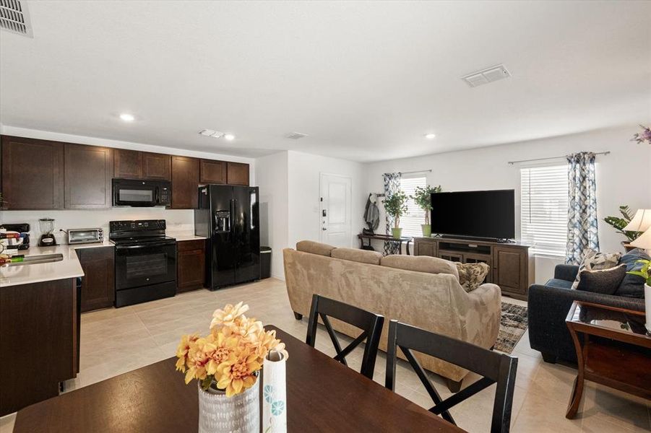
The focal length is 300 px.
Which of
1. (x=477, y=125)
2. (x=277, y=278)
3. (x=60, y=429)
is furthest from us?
(x=277, y=278)

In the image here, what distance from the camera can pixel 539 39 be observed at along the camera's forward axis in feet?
6.38

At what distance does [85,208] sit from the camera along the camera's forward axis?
4238mm

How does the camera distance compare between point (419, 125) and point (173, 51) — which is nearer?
point (173, 51)

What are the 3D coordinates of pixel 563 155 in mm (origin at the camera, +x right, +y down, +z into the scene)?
(3663, -941, 4590)

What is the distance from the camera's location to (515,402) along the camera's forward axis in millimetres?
2143

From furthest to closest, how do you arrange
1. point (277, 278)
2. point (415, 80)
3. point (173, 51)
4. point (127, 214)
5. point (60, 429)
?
point (277, 278) → point (127, 214) → point (415, 80) → point (173, 51) → point (60, 429)

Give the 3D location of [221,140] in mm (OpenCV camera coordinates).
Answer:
(-1633, -1197, 4676)

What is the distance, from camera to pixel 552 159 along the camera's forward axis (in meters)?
4.69

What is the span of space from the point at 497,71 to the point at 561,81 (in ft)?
2.37

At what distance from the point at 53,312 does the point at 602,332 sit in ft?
12.3

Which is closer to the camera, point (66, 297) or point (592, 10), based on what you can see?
point (592, 10)

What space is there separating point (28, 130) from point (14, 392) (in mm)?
3506

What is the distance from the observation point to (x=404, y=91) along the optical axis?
2777 millimetres

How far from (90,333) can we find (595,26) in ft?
17.0

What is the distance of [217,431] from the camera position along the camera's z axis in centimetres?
75

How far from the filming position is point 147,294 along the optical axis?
441cm

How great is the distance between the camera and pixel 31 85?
8.56ft

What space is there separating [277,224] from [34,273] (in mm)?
3785

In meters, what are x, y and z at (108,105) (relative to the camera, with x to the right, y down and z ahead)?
(-2.24, -1.15, 3.08)

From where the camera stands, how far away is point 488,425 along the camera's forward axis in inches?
75.7

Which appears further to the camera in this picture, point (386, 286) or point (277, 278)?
point (277, 278)

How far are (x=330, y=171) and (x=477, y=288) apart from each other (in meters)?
4.40
